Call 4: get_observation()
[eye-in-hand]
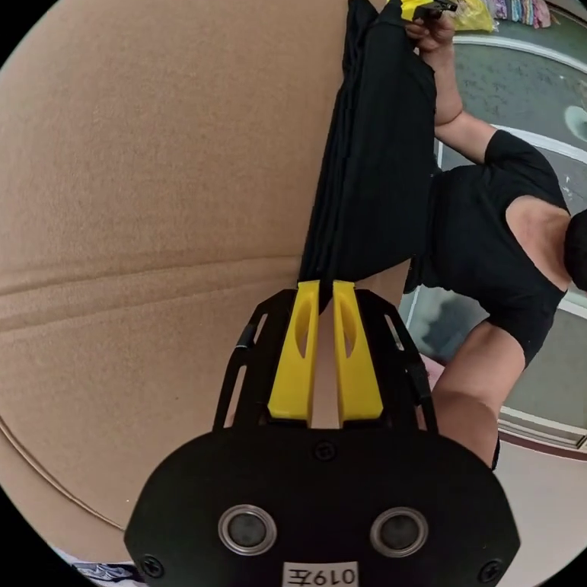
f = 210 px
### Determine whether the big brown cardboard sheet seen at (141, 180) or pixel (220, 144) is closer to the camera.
The big brown cardboard sheet seen at (141, 180)

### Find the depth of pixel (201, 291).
18.4 cm

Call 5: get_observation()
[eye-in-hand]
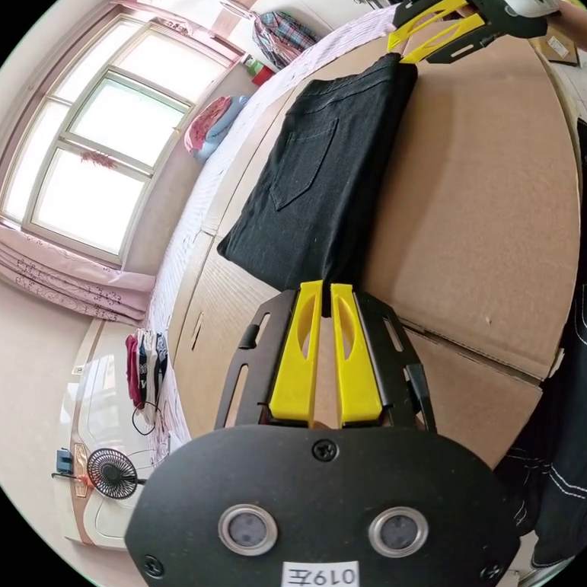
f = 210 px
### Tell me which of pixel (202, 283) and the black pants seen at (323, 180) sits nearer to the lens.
The black pants seen at (323, 180)

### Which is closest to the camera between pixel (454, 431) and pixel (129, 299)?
Pixel (454, 431)

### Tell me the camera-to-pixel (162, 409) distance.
102.6 cm

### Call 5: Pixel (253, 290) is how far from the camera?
47.3 cm

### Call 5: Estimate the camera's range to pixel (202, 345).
64.9 cm

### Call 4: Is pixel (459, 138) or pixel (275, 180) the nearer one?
Pixel (275, 180)

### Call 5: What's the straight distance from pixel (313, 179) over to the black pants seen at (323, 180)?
2.9 cm

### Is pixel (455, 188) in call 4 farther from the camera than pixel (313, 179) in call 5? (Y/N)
Y

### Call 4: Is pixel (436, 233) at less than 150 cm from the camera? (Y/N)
Y

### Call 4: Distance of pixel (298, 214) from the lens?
23.5 cm

